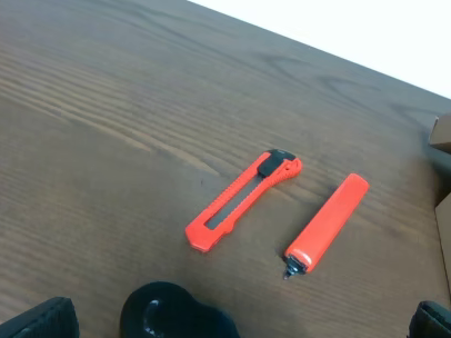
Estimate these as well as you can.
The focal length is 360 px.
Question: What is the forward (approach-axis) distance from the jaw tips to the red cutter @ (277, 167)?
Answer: 9.1 inches

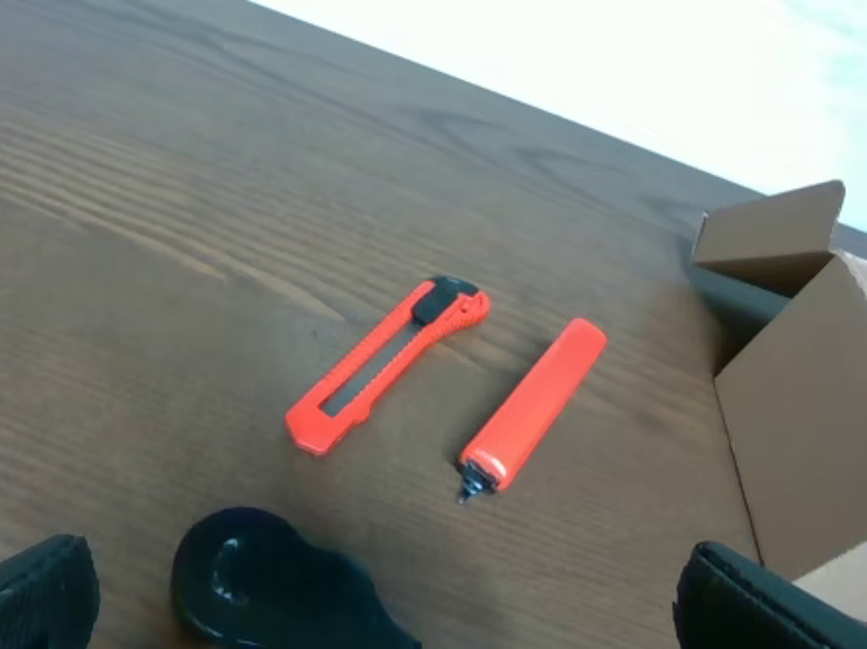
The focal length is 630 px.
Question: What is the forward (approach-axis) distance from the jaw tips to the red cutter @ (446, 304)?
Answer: 9.2 inches

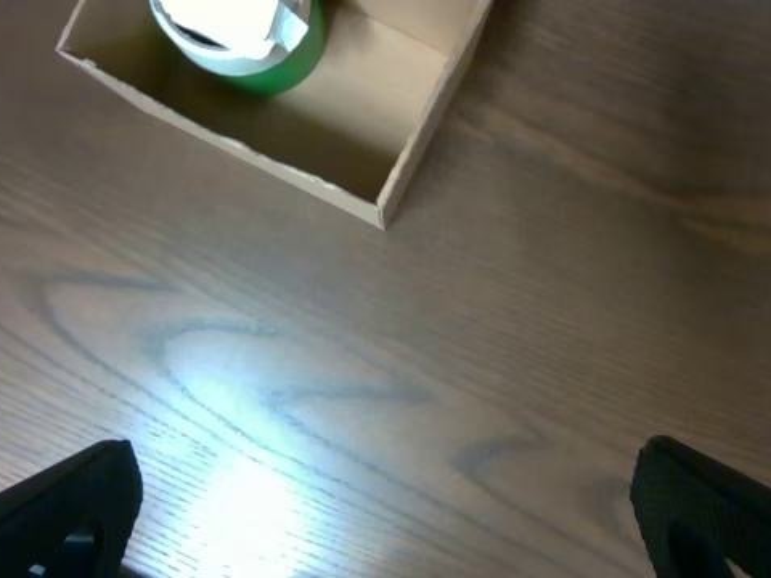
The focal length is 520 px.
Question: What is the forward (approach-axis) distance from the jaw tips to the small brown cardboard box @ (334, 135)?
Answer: 11.9 inches

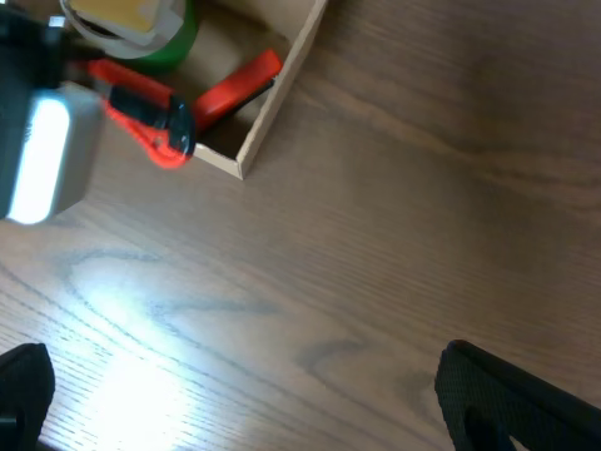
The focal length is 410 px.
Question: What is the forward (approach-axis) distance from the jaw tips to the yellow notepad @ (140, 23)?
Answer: 8.8 inches

